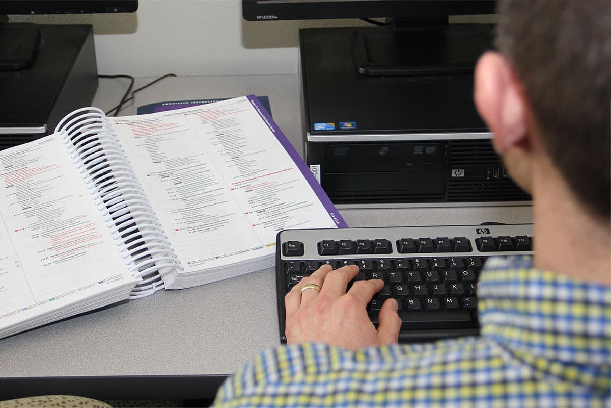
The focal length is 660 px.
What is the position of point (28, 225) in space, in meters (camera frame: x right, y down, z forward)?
(-0.32, 0.03, 0.76)

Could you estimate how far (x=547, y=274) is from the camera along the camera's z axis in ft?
1.22

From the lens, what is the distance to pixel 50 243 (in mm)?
745

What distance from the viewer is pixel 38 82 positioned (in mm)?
983

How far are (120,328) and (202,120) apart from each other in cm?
38

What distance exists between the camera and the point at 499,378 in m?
0.37

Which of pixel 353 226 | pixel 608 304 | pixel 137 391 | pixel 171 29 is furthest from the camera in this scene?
pixel 171 29

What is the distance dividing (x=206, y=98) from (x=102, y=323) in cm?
55

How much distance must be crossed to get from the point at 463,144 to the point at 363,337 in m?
0.35

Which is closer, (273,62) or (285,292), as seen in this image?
(285,292)

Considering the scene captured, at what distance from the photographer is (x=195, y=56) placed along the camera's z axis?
124 centimetres

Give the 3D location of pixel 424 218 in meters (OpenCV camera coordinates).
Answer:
(0.16, 0.02, 0.90)

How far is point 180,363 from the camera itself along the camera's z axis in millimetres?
658

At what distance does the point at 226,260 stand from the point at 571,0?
0.51 meters

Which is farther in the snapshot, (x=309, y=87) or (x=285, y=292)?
(x=309, y=87)

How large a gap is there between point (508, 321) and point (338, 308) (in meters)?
0.29

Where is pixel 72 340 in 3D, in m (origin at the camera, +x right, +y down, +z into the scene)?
(-0.24, 0.14, 0.68)

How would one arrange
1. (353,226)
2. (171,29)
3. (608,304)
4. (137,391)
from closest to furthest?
(608,304)
(137,391)
(353,226)
(171,29)

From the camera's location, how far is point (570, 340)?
359 millimetres

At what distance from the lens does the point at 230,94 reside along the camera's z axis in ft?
3.82

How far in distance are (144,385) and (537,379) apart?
42 cm

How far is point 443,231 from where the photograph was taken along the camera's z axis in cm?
78

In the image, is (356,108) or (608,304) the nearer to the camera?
(608,304)
